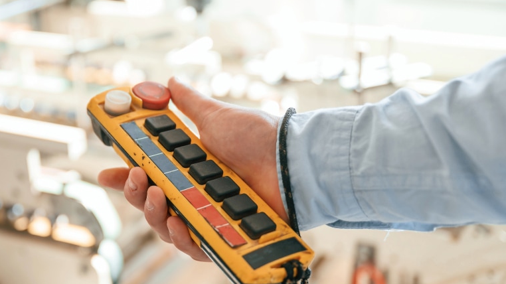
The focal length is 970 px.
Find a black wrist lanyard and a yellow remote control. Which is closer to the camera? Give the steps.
Black wrist lanyard: pixel (294, 267), depth: about 75.2 cm
Yellow remote control: pixel (198, 188), depth: about 82.9 cm
Compare the depths: 75.2 < 82.9
Closer: black wrist lanyard
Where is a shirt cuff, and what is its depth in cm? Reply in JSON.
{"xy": [321, 168], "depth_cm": 82.6}
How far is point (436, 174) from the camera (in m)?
0.774
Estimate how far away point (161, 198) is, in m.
0.835
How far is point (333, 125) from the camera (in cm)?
83.3
